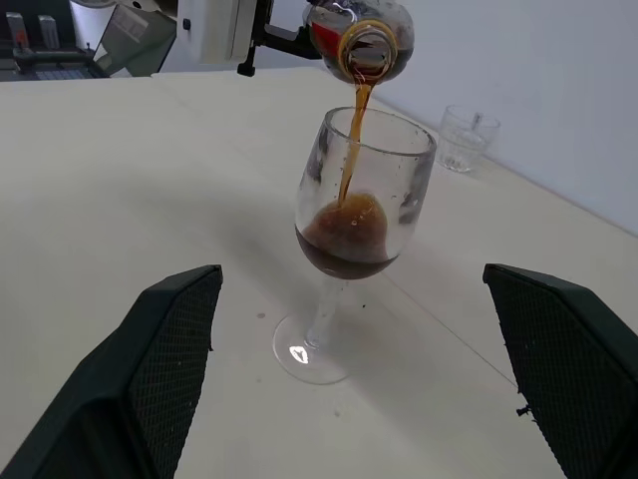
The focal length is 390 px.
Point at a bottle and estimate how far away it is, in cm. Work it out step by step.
Pixel: (362, 37)
Edges: (312, 42), (414, 42)
Size in the image = 414 − 312 = 102 px
Physical size ≈ 5.1 cm
Distance = focal length × physical size ÷ size in the image = 390 × 5.1 ÷ 102 = 19.5 cm
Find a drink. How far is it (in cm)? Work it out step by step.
Pixel: (344, 239)
Edges: (308, 258), (386, 224)
Size in the image = √((386 − 308)² + (258 − 224)²) = 85 px
Physical size ≈ 4.7 cm
Distance = focal length × physical size ÷ size in the image = 390 × 4.7 ÷ 85 = 21.6 cm
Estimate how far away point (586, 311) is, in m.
0.070
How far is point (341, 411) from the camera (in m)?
0.255
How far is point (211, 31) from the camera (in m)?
0.201
